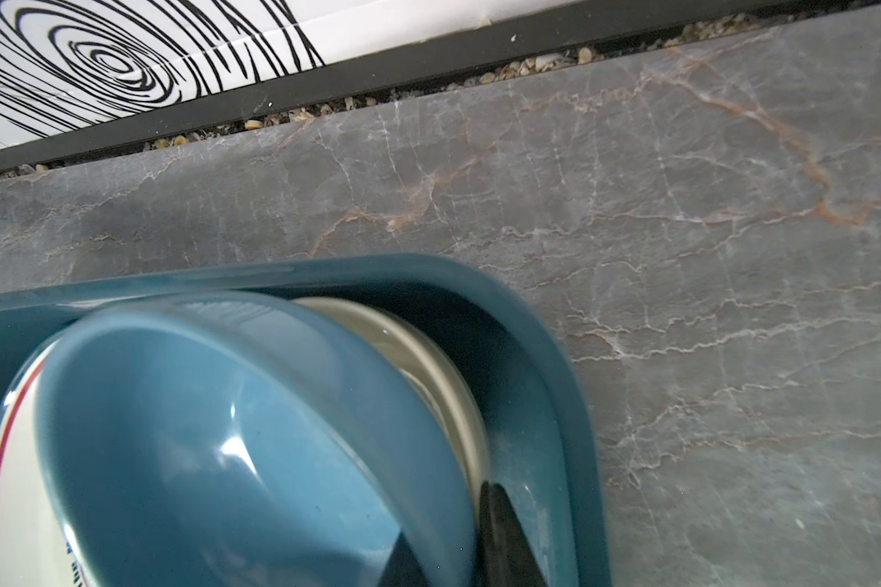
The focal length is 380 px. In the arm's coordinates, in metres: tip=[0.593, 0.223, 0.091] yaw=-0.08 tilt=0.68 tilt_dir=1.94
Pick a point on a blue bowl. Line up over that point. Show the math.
Blue bowl: pixel (245, 453)
Going straight down, the gripper lands at: (510, 435)
Gap right in the image: about -0.067 m
Gap up in the image: about 0.007 m, after correcting for the viewing angle (in raw pixels, the point is below the landing spot)
Image right, in the arm's axes = (cos(yaw), sin(yaw)) = (cos(-0.08), sin(-0.08)) = (0.997, -0.080)
Image up, in the arm's axes = (-sin(yaw), cos(yaw)) = (0.080, 0.997)
Move = gap right * image right + gap up * image up = -0.067 * (0.997, -0.080) + 0.007 * (0.080, 0.997) = (-0.066, 0.012) m
Target = tip + move = (0.593, 0.223) + (-0.066, 0.012) = (0.527, 0.235) m
Distance to move = sqrt((-0.066)^2 + 0.012^2) = 0.067 m
Lined up to begin with (within 0.02 m)? 0.067 >= 0.02, so no
